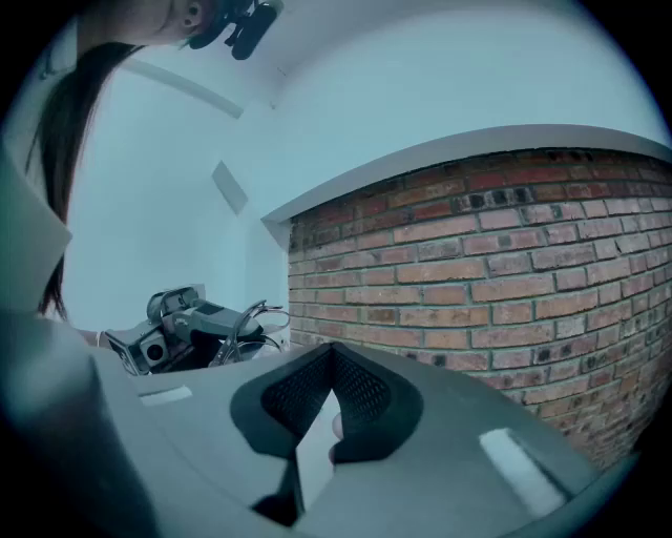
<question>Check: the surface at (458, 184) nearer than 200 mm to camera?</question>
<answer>No.</answer>
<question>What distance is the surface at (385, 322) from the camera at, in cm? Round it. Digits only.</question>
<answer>44</answer>
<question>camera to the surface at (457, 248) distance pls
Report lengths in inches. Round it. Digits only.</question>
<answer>14</answer>
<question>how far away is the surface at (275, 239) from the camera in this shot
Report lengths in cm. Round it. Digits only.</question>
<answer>70</answer>
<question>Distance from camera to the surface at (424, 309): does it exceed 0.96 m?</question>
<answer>No.</answer>
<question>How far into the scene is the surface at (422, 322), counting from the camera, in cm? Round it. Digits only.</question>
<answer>39</answer>
